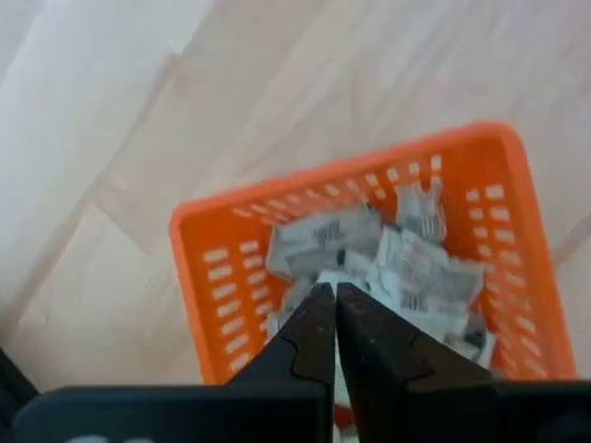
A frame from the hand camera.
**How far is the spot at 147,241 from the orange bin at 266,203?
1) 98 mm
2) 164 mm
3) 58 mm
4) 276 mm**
1

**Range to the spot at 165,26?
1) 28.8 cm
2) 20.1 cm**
2

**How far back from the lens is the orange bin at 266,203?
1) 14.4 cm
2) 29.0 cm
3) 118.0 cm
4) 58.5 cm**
1

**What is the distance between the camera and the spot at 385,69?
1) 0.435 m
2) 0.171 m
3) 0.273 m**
2

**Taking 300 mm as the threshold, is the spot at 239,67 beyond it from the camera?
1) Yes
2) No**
2

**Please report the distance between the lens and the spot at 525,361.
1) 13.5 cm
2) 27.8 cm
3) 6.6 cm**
1

